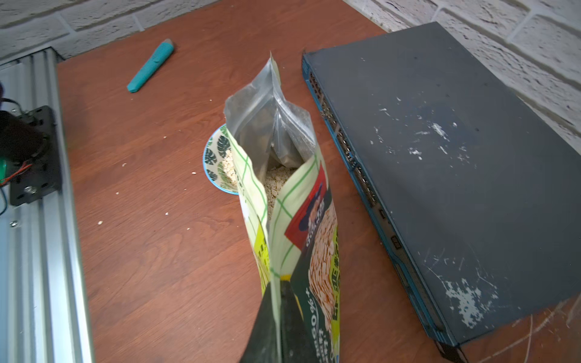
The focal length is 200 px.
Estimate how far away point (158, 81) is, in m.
0.44
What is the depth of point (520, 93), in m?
0.36
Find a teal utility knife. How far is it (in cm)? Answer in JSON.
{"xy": [150, 66], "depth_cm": 44.8}
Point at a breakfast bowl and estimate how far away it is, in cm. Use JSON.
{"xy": [212, 157], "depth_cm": 31.3}
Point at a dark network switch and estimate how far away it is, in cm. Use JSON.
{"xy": [440, 157], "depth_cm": 29.1}
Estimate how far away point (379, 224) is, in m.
0.28
